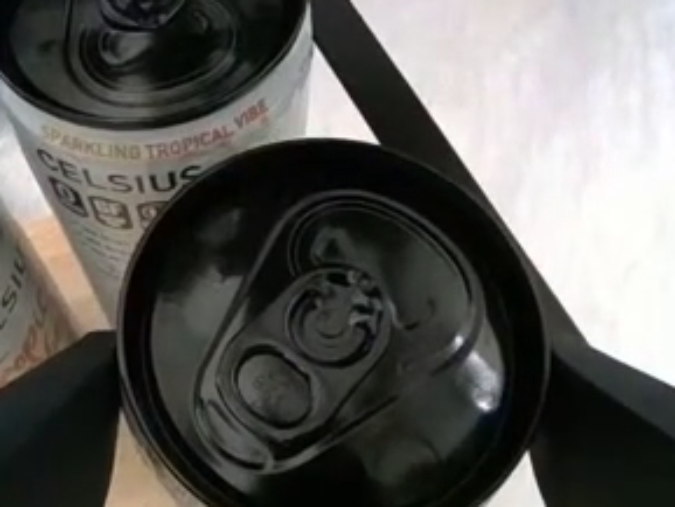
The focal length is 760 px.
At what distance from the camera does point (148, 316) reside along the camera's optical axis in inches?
3.61

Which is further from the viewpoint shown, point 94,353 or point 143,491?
point 143,491

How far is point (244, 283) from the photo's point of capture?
93 mm

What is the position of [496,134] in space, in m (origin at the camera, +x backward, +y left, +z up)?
(-0.352, -0.069, 0.054)

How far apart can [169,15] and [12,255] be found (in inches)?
2.46

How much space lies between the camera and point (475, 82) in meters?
0.36

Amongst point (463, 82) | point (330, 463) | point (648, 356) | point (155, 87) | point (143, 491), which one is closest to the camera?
point (330, 463)

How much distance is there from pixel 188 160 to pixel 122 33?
2.1 cm

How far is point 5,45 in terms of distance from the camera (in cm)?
10.9

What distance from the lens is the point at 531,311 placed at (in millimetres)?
97

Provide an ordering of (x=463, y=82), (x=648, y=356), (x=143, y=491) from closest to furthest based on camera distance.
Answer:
1. (x=143, y=491)
2. (x=648, y=356)
3. (x=463, y=82)

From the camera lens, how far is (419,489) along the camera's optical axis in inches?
3.47

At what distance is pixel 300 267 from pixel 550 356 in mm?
33

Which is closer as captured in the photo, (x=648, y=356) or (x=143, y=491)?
(x=143, y=491)

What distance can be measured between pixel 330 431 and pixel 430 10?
32.6 cm

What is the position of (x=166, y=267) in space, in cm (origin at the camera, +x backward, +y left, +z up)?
(-9.4, 2.2, -0.2)

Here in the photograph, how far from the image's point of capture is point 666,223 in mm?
340

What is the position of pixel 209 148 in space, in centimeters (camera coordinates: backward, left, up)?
(-11.2, 2.0, 1.6)

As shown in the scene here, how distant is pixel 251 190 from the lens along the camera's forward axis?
0.10 m

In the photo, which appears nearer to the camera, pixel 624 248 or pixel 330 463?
pixel 330 463

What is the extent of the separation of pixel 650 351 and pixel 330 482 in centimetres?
25.8

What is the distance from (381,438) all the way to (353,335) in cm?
1.2

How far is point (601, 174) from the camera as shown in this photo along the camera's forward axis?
34.8 cm
